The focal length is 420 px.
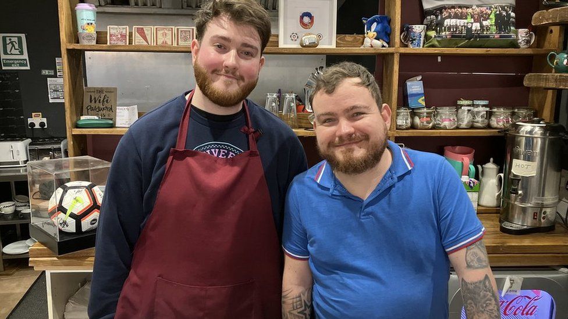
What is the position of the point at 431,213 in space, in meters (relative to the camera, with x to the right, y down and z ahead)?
(0.46, 0.17, 1.33)

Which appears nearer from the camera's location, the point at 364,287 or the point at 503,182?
the point at 364,287

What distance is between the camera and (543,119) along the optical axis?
95.2 inches

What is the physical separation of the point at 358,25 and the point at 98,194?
2.59 meters

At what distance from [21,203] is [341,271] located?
152 inches

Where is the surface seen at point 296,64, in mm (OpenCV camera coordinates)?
(112, -848, 3785)

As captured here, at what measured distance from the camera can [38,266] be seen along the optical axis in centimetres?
203

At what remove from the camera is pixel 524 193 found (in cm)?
236

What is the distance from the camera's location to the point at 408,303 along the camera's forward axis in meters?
1.30

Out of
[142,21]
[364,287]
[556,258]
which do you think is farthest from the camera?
[142,21]

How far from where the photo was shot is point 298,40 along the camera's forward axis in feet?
8.66

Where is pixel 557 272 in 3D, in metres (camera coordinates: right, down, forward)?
(1.44, 0.60, 2.23)

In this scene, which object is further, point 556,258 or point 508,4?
point 508,4

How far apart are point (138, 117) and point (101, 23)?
56.4 inches

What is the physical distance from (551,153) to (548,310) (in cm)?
84

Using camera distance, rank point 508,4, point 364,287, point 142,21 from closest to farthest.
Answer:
point 364,287 → point 508,4 → point 142,21

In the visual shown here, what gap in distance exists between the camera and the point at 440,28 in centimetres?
262

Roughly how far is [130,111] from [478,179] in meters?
2.33

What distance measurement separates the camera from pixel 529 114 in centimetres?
274

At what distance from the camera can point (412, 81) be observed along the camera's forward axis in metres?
2.79

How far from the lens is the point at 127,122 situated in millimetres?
2664

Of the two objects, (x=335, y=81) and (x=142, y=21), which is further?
(x=142, y=21)

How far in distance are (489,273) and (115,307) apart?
1.24 metres
